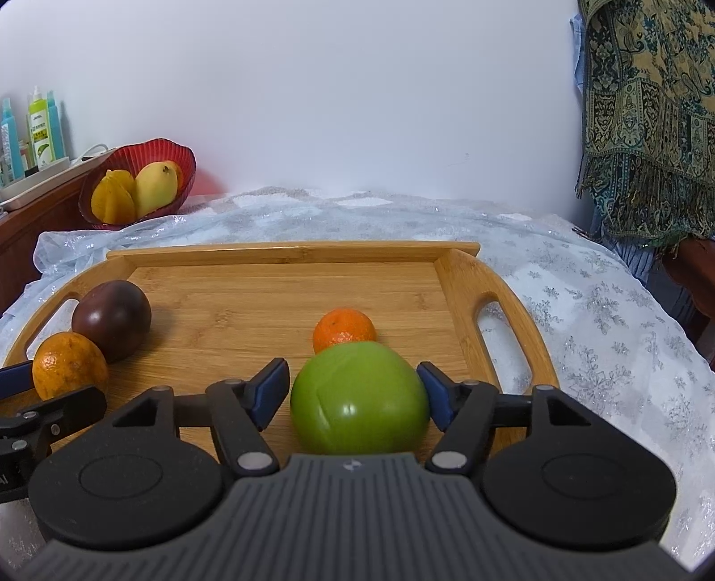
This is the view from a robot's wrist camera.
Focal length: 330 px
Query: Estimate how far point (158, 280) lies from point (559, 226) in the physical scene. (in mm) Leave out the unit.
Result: 549
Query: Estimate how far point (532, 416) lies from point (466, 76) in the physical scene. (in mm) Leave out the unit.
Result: 581
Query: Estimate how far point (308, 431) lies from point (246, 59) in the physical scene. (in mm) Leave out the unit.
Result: 609
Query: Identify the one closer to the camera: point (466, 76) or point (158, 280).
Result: point (158, 280)
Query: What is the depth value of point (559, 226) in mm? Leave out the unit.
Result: 453
